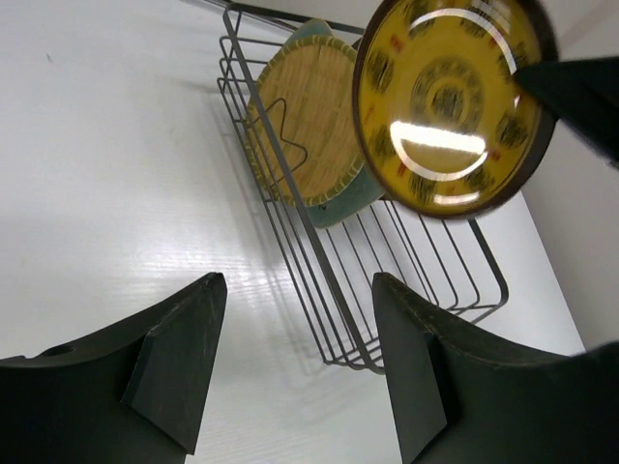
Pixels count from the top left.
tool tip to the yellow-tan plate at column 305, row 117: 0.288 m
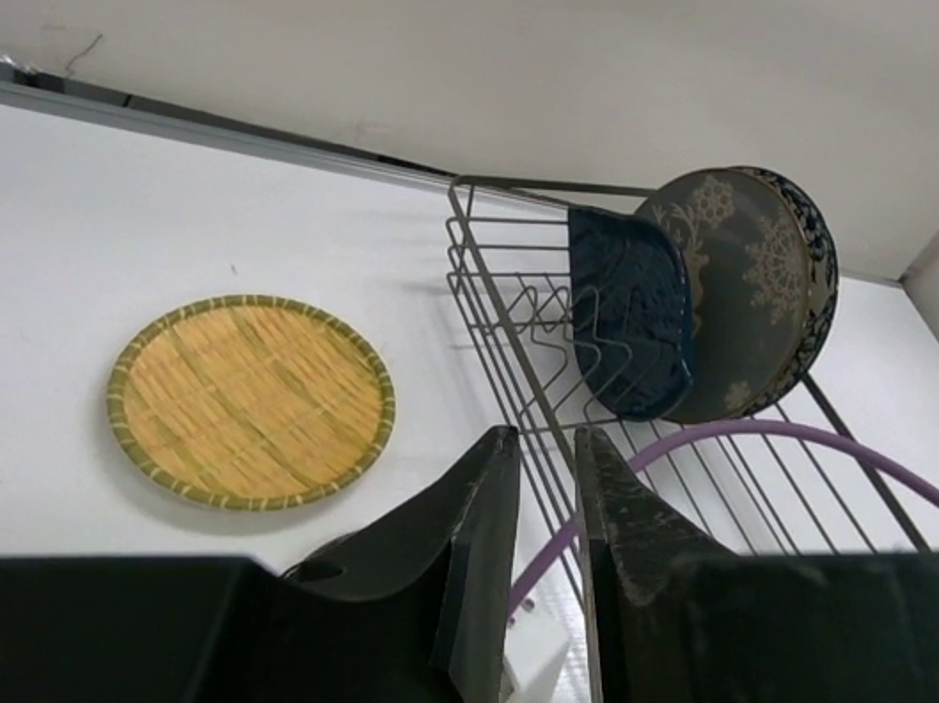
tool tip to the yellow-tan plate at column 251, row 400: 0.386 m
